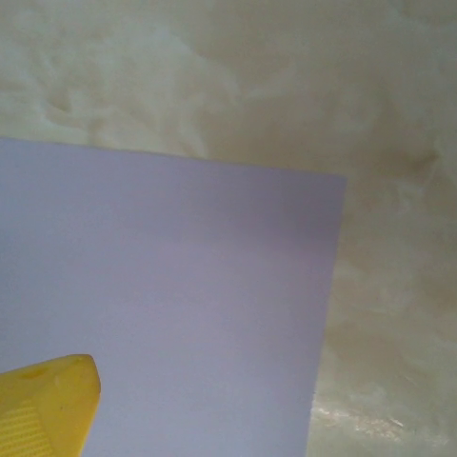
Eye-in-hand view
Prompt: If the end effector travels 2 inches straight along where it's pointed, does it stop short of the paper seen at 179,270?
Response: Yes.

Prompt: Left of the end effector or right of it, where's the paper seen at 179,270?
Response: Left.

